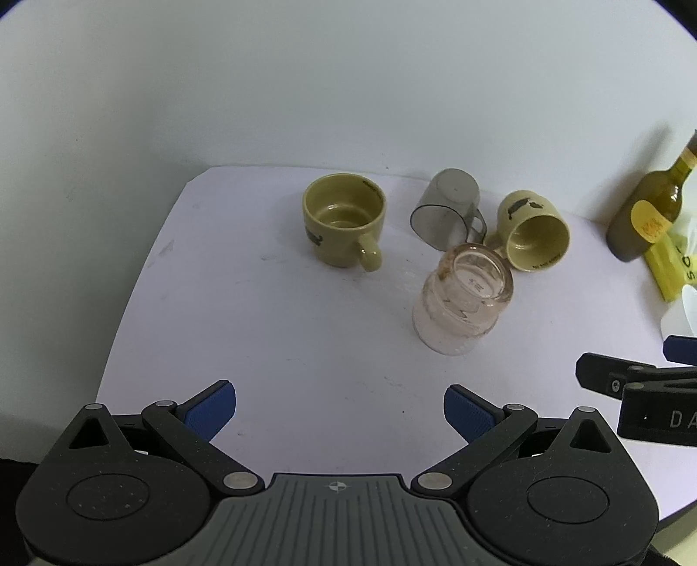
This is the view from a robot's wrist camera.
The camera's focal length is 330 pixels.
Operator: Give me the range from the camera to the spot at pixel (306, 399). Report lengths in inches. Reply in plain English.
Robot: The scene depth at the spot at pixel (306, 399) is 12.4 in.
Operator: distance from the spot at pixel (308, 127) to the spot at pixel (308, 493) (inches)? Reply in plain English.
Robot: The segment joining the spot at pixel (308, 127) and the spot at pixel (308, 493) has a length of 17.9 in.
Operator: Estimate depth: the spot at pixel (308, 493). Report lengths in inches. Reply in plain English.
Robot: The camera sees the spot at pixel (308, 493) at a depth of 2.1 in.
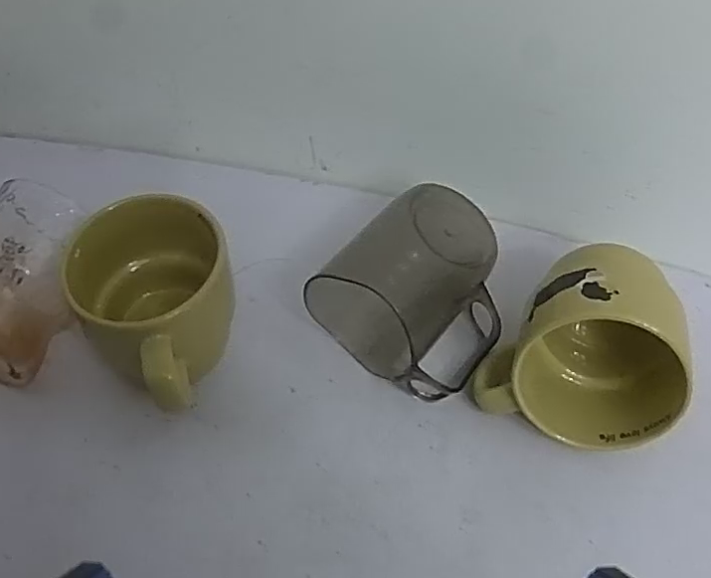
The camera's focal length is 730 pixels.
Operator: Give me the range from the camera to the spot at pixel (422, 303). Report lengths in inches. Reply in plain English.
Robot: The scene depth at the spot at pixel (422, 303) is 14.1 in.
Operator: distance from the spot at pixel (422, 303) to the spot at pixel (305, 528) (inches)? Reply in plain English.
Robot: The segment joining the spot at pixel (422, 303) and the spot at pixel (305, 528) has a length of 4.9 in.
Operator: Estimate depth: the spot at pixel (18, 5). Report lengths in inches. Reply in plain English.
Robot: The camera sees the spot at pixel (18, 5) at a depth of 16.3 in.
